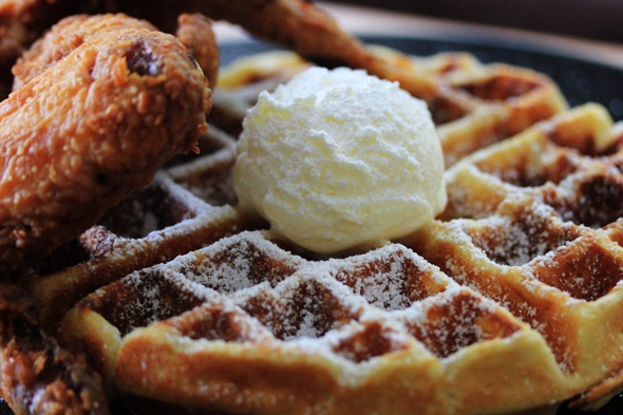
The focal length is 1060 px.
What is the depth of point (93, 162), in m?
0.22
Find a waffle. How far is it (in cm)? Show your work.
Location: (452, 109)
Edges: (224, 74), (566, 106)
Size in the image = √((566 − 224)² + (106 − 74)²) = 343 px
Physical size ≈ 11.2 cm
Depth = focal length × physical size ÷ size in the image = 1060 × 11.2 ÷ 343 = 34.6 cm
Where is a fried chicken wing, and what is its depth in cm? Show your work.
Location: (69, 41)
Edges: (12, 69), (145, 20)
Size in the image = √((145 − 12)² + (69 − 20)²) = 142 px
Physical size ≈ 3.5 cm
Depth = focal length × physical size ÷ size in the image = 1060 × 3.5 ÷ 142 = 26.1 cm
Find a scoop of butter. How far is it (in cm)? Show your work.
Location: (339, 161)
Edges: (240, 150), (442, 173)
Size in the image = √((442 − 240)² + (173 − 150)²) = 203 px
Physical size ≈ 4.9 cm
Depth = focal length × physical size ÷ size in the image = 1060 × 4.9 ÷ 203 = 25.6 cm
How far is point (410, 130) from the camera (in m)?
0.26
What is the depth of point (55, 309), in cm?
23.9
